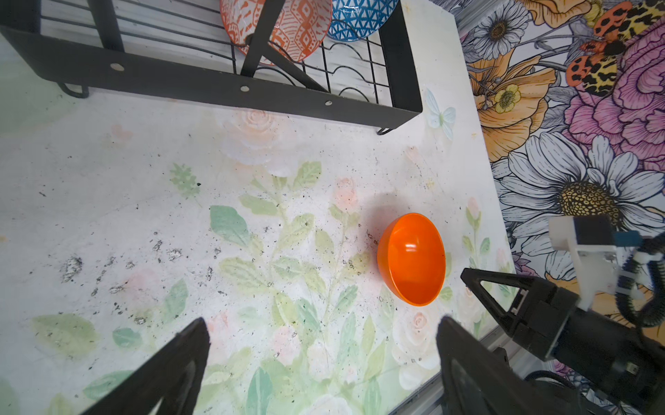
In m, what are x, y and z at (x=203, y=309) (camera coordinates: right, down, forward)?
(-0.118, 0.100, 0.228)

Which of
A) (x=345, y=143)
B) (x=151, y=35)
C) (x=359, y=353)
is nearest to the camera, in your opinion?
(x=151, y=35)

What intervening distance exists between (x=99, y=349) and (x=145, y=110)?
202mm

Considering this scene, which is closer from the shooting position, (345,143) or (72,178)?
(72,178)

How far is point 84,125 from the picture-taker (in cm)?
20.7

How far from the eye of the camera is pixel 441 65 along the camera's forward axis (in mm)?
540

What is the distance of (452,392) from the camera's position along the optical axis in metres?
0.088

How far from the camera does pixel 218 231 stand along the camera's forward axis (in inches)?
9.71

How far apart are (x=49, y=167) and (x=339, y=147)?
29.7 cm

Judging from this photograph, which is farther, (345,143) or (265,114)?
(345,143)

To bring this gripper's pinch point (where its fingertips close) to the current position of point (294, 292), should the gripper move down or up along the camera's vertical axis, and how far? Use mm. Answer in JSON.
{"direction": "down", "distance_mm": 51}

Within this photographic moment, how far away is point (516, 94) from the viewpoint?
0.583m

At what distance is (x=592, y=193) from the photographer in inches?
19.25

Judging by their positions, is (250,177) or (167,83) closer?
(167,83)

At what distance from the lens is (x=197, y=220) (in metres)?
0.238

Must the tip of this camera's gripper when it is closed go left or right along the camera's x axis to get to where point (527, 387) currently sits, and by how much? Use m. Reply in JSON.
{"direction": "right", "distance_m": 0.055}

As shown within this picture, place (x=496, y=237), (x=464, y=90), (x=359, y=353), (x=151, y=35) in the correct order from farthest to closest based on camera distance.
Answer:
(x=464, y=90)
(x=496, y=237)
(x=359, y=353)
(x=151, y=35)

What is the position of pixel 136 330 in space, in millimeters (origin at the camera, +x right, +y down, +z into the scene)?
(-161, 105, 201)

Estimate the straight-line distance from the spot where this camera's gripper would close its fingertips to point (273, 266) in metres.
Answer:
0.185

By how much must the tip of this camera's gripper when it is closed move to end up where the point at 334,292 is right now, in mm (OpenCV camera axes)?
(15, 60, 208)

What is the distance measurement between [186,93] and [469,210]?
530 mm

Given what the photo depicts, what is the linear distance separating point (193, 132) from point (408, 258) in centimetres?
32.3

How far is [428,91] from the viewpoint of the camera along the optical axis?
494mm

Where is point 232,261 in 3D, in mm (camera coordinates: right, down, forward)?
(-97, 61, 248)

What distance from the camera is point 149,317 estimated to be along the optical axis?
8.14 inches

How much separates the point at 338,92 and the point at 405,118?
10.2cm

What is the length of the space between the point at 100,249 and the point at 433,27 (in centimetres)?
71.2
